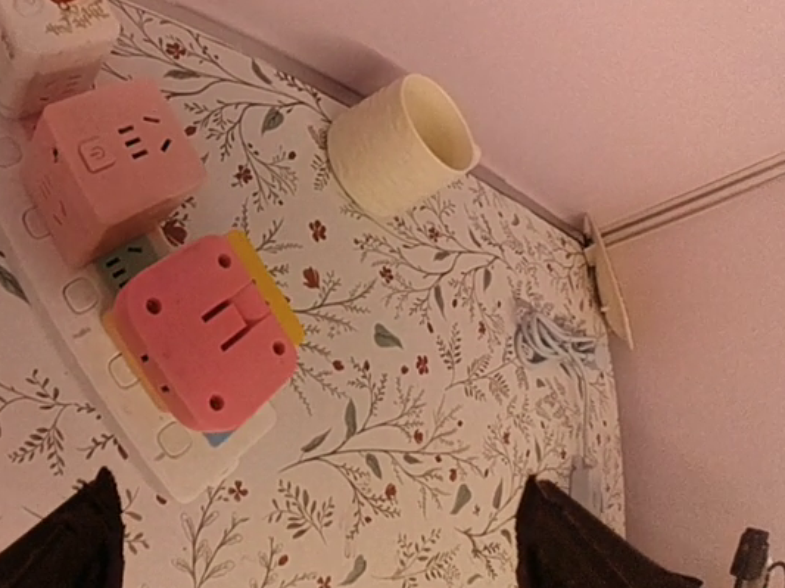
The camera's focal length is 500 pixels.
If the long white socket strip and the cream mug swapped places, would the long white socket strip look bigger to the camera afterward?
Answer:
no
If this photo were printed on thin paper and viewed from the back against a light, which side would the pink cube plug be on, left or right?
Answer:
right
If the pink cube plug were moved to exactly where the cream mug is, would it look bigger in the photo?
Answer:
no
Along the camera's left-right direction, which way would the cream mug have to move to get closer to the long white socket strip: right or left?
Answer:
left
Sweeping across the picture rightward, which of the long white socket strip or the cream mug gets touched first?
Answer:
the long white socket strip
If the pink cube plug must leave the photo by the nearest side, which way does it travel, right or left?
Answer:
left
